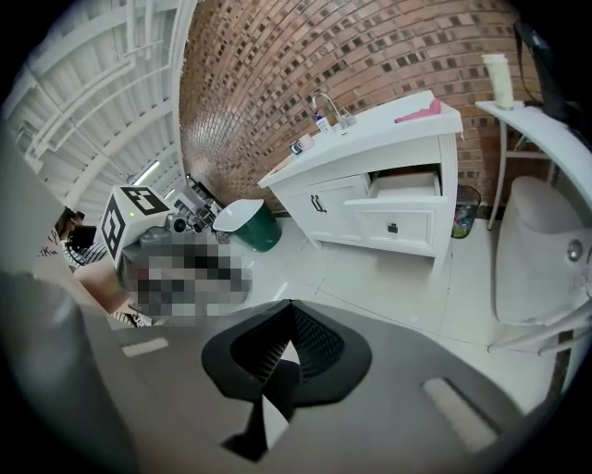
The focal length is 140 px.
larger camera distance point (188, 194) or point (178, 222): point (188, 194)
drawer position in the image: (398, 223)
